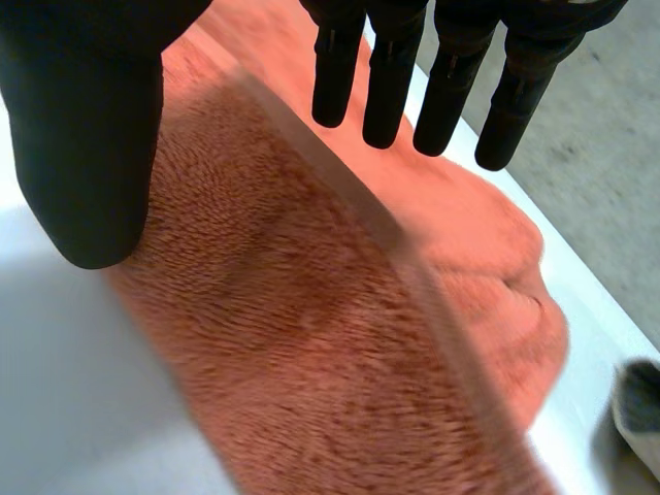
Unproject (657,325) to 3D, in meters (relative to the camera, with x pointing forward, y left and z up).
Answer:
(0.528, -0.435, -0.107)

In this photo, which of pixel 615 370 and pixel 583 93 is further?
pixel 583 93

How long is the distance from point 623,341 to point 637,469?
0.788ft

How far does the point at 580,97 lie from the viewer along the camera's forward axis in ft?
1.744

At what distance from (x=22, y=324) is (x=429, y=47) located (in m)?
0.664

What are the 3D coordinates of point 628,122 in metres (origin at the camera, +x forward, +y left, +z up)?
(0.507, -0.381, 0.154)

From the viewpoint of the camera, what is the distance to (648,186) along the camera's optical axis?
1.666 feet

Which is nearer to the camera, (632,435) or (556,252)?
(632,435)

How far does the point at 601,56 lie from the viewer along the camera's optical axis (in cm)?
51.1

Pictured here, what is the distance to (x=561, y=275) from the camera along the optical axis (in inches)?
16.87

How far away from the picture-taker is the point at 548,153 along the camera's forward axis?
0.565 metres

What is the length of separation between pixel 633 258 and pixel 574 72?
25.7 cm

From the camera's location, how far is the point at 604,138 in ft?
1.722

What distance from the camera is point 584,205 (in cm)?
55.1

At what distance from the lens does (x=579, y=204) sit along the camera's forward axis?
1.821ft

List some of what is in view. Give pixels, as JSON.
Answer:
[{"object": "towel", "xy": [310, 340]}]

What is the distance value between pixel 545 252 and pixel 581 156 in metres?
0.189

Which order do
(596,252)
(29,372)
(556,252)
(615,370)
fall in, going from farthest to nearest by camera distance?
(596,252) → (556,252) → (615,370) → (29,372)
